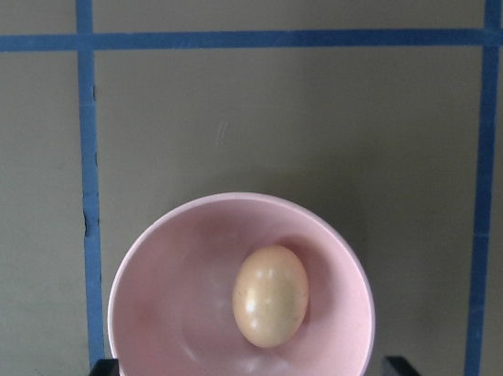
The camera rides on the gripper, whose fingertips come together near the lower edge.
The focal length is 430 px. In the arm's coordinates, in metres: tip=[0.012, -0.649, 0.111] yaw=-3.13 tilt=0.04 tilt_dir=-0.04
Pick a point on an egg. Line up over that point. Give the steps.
Egg: pixel (272, 290)
Going straight down, the gripper lands at: (242, 306)
Gap right in the image ≈ 0.016 m
Gap up in the image ≈ 0.009 m
Image right, in the arm's axes = (cos(yaw), sin(yaw)) = (cos(-3.13), sin(-3.13)) = (-1.000, -0.012)
Image up, in the arm's axes = (-sin(yaw), cos(yaw)) = (0.012, -1.000)
Move = gap right · image right + gap up · image up = 0.016 · (-1.000, -0.012) + 0.009 · (0.012, -1.000) = (-0.016, -0.009) m
Target = tip + move = (0.012, -0.649) + (-0.016, -0.009) = (-0.004, -0.658) m
Distance to move = √((-0.016)² + (-0.009)²) = 0.018 m
Lined up before the move (within 0.02 m)? 0.018 < 0.02, so yes
